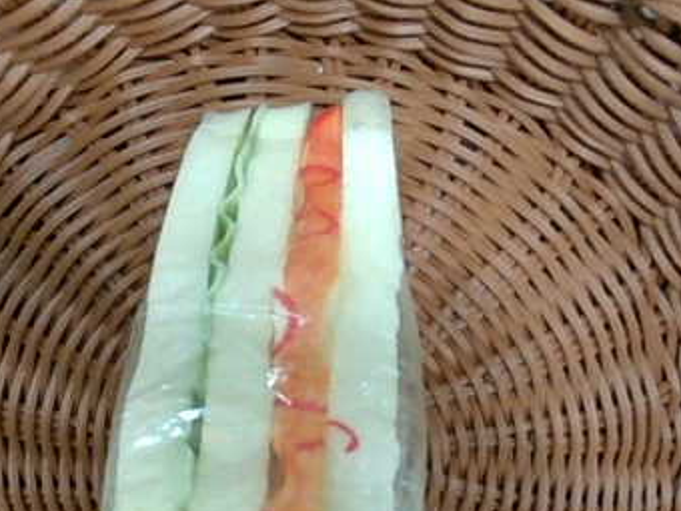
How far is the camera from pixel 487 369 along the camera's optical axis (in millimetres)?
211

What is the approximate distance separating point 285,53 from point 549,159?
7.4 cm

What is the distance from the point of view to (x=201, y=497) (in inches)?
4.73

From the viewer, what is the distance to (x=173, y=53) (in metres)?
0.20

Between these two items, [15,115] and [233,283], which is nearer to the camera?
[233,283]

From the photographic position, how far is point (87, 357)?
8.41 inches

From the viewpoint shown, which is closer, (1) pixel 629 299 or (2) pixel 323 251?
(2) pixel 323 251

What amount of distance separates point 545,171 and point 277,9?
3.15 inches

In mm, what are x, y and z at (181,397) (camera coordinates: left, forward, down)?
(28, 131, 25)

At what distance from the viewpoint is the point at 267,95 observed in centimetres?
20.8

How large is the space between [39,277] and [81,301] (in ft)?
0.04

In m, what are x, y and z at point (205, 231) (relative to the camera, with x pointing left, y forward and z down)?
(0.027, 0.153, -0.004)

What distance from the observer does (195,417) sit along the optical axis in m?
0.13

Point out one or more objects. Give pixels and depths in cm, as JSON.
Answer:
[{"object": "basket", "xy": [627, 353], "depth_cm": 21.1}, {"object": "sandwich", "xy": [267, 491], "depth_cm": 12.0}]

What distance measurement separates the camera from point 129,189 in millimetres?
208

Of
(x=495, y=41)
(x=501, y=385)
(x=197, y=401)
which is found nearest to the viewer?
(x=197, y=401)

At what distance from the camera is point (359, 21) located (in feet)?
0.65
